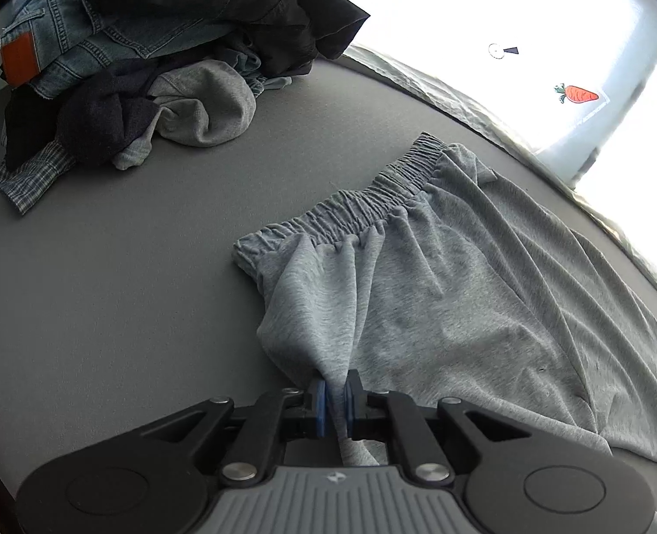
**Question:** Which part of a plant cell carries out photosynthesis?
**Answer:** Photosynthesis is carried out in the chloroplasts.

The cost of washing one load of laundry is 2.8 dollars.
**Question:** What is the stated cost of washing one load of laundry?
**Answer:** The stated cost of washing one load is 2.8 dollars.

**Question:** Please compute the straight-line distance between the spot at (x=350, y=175) and the grey trousers seen at (x=445, y=297). (in m)
**Answer:** 0.168 meters.

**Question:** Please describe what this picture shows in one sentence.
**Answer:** A black gripper holds the edge of a grey garment with an elastic waistband on a grey surface, with a pile of other clothes at the upper left and a white material bearing a small carrot picture at the upper right.

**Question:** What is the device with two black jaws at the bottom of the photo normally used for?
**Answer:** It is normally used for gripping and moving objects.

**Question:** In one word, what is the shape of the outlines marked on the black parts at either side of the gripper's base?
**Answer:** Oval

**Question:** How far does the spot at (x=102, y=346) lie from the point of view of this shot in m?
**Answer:** 0.191 meters.

